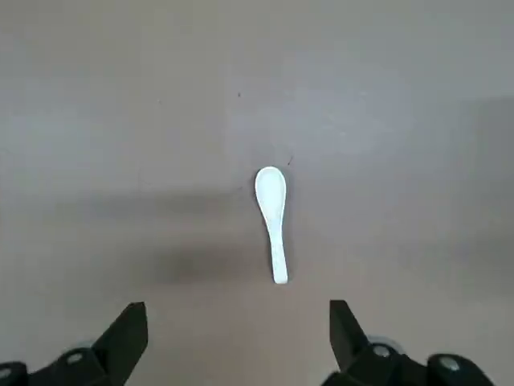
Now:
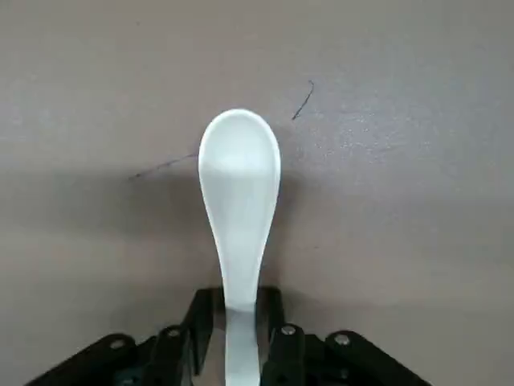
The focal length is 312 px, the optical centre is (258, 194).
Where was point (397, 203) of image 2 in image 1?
[331, 193]
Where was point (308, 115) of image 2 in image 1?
[293, 163]
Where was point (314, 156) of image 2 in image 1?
[297, 178]
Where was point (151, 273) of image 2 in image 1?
[237, 232]
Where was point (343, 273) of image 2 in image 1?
[314, 223]
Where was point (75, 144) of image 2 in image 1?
[201, 184]
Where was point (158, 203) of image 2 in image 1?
[237, 204]
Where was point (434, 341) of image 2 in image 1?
[353, 246]
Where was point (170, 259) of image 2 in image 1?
[244, 226]
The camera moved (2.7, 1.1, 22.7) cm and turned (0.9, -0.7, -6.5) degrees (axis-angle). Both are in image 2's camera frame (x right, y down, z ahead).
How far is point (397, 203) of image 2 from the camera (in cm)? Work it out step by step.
In image 1: (331, 193)
Lens distortion: small
With the camera's turn undone = (331, 193) rotated by (-0.9, 0.7, 6.5) degrees = (334, 206)
Disparity in x = 334 - 397 = -63 px
Pixels from centre = 334 - 258 = 76 px
Depth = (focal length * move right - pixels from centre * move ahead) / disparity = (312 * 2.7 - 76 * 22.7) / (-63) = (842.4 - 1725.2) / (-63) = -882.8 / (-63) = 14.0 cm
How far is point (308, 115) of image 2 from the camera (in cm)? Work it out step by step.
In image 1: (293, 163)
Lens distortion: small
With the camera's turn undone = (293, 163) rotated by (-0.9, 0.7, 6.5) degrees = (300, 172)
Disparity in y = 172 - 115 = 57 px
Pixels from centre = 172 - 194 = -22 px
Depth = (focal length * move down - pixels from centre * move ahead) / disparity = (312 * 1.1 - (-22) * 22.7) / 57 = (343.2 - (-499.4)) / 57 = 842.6 / 57 = 14.8 cm
